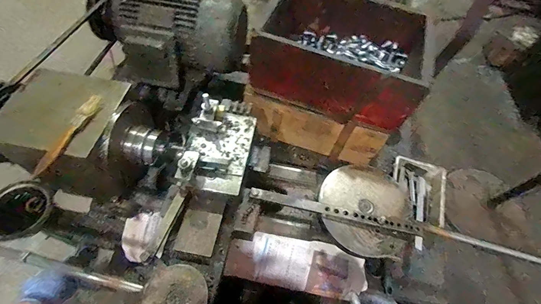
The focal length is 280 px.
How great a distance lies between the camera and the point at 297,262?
62.4cm

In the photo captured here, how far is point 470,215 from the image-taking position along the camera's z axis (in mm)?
1548

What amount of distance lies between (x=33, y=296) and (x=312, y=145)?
0.68 meters

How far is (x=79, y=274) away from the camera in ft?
1.50

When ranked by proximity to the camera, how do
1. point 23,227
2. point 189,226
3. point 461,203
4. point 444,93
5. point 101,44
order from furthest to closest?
point 444,93 > point 461,203 > point 101,44 > point 23,227 > point 189,226

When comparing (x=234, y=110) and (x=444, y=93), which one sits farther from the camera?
(x=444, y=93)

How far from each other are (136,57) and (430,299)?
852 millimetres

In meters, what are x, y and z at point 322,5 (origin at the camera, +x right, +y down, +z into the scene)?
(0.126, -0.356, 0.691)

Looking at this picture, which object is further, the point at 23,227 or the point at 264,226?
the point at 23,227

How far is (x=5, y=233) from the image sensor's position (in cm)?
60.0

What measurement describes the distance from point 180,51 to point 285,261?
0.54 m

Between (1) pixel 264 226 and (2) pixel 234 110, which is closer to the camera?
(1) pixel 264 226

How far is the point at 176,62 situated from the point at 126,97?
22.8 centimetres

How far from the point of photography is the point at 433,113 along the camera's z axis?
2.05 m

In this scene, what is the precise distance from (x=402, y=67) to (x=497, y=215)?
4.165ft

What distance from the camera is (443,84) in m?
2.22

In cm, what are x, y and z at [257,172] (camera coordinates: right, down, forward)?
(-2.7, 4.2, 60.1)

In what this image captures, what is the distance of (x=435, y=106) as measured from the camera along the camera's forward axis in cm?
205.9

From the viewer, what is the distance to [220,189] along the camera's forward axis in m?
0.52

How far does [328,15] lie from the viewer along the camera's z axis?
2.316 feet

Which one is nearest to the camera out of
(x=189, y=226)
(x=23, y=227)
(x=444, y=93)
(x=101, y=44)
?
(x=189, y=226)

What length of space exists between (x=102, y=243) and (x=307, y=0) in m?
0.76

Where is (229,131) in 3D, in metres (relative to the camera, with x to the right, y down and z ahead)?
(-0.083, -0.041, 0.579)
